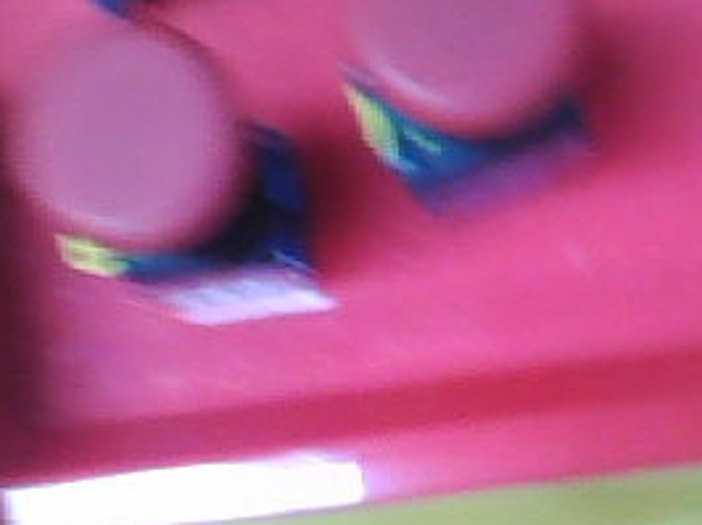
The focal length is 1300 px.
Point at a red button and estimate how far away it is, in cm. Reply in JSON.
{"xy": [125, 130], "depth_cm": 21.4}
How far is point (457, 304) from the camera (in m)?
0.283
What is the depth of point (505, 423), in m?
0.250
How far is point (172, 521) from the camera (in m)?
0.256
